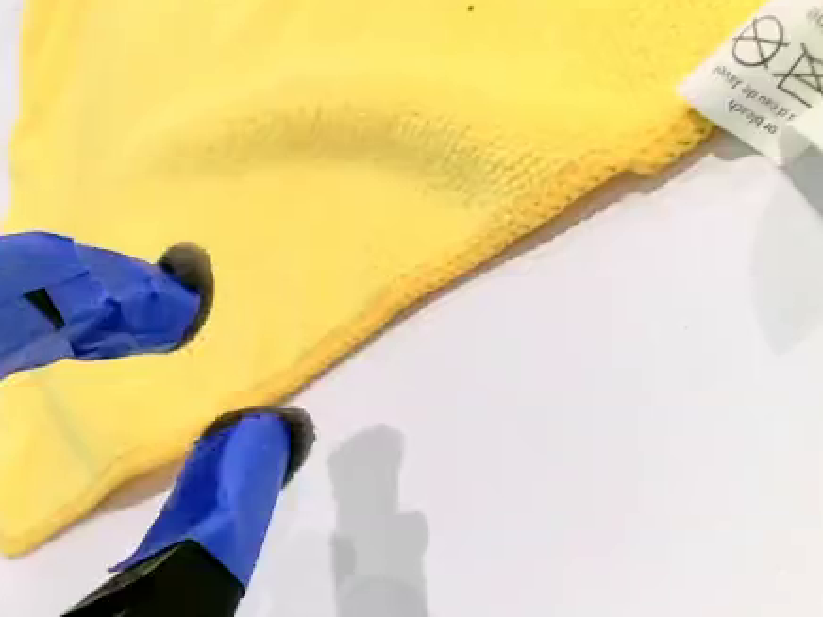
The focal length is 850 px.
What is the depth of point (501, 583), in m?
0.136
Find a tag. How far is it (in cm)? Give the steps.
Position in the image: (805, 61)
Opposite edges: (748, 20), (822, 105)
Size in the image = sqrt((822 - 748)^2 + (105 - 20)^2) = 113 px
Actual size: about 1.5 cm
Depth = focal length * actual size / size in the image = 850 * 1.5 / 113 = 11.3 cm
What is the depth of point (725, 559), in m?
0.111
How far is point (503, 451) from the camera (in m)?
0.143
